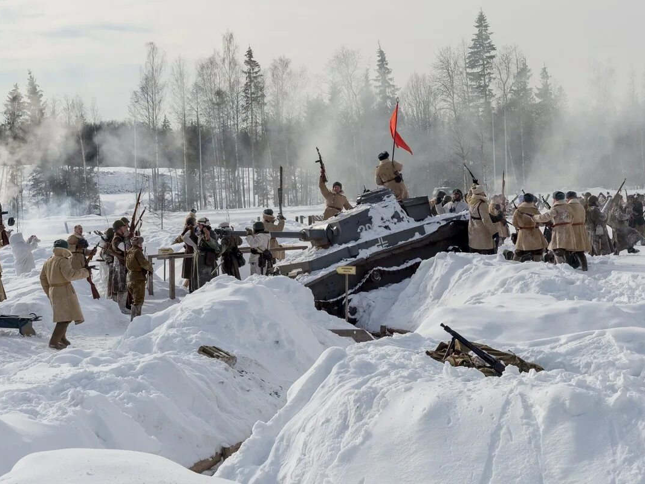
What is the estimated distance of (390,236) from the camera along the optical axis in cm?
1298

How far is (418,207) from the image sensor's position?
546 inches

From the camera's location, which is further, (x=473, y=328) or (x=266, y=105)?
(x=266, y=105)

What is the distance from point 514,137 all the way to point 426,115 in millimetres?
6008

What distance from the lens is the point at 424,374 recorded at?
194 inches

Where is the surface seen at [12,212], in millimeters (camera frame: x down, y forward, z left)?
(-1641, 42128, 16976)

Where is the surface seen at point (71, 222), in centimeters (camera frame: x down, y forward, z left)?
(-87, 3417, 1118)

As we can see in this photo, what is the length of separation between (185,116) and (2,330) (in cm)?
3270

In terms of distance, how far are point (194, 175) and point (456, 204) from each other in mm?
34806

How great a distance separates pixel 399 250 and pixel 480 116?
35.1 m

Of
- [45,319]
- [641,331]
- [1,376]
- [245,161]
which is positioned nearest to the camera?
[641,331]

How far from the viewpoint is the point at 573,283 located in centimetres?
1019

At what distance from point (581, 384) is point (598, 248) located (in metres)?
13.1

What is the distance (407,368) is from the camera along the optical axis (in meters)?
5.07

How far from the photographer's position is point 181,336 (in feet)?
28.2

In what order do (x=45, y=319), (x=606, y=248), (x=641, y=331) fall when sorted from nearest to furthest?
(x=641, y=331) → (x=45, y=319) → (x=606, y=248)

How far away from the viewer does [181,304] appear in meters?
9.63

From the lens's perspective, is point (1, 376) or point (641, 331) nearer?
point (641, 331)

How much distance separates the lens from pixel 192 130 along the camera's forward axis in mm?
46839

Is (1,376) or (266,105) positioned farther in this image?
(266,105)

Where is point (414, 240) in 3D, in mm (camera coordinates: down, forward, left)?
(-25, 12982, -1553)

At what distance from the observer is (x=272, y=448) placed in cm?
456

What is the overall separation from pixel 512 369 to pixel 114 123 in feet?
196
